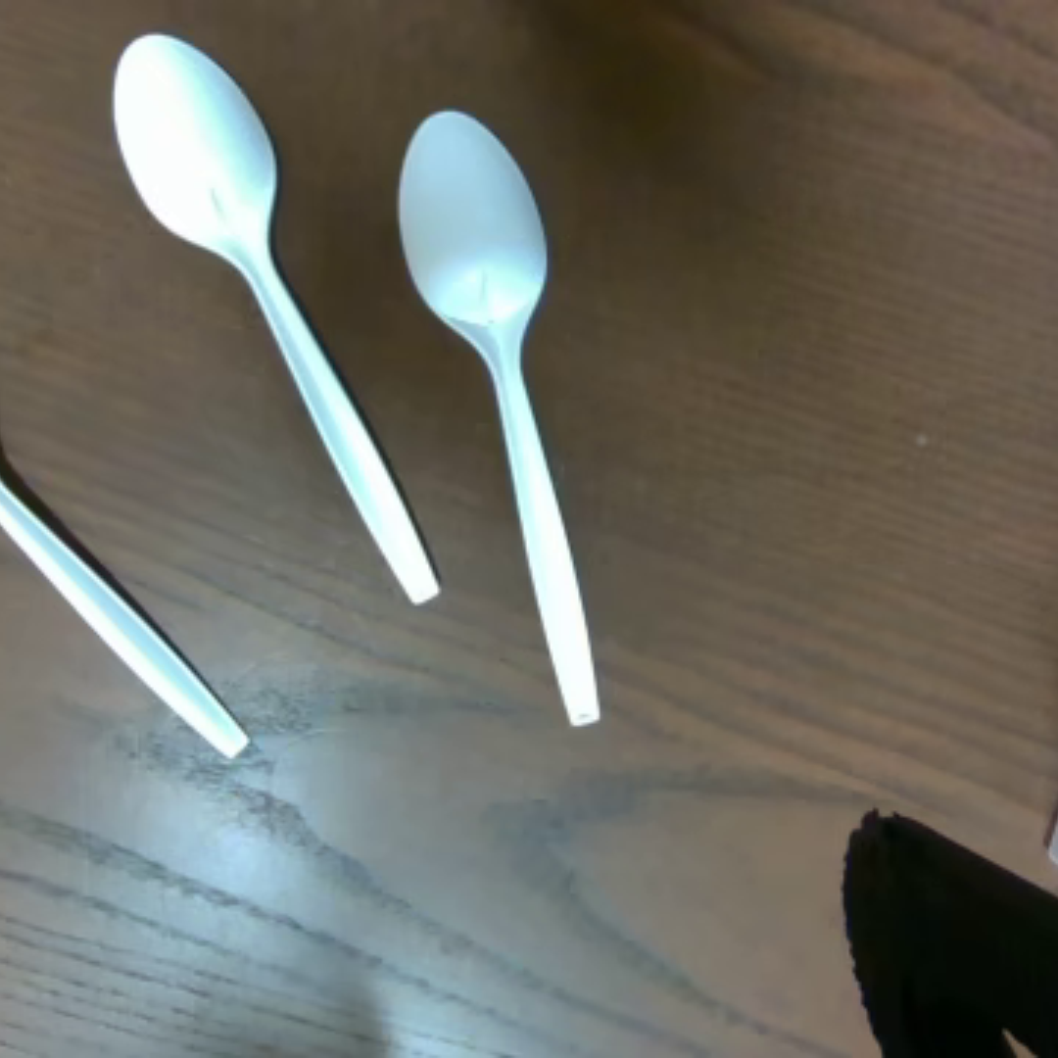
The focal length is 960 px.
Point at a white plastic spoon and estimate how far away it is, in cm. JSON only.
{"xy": [471, 210], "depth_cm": 25.4}
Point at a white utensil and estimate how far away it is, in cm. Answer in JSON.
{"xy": [195, 145], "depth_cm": 25.1}
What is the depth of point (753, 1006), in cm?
26.9
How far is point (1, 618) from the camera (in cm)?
26.3
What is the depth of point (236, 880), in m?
0.268
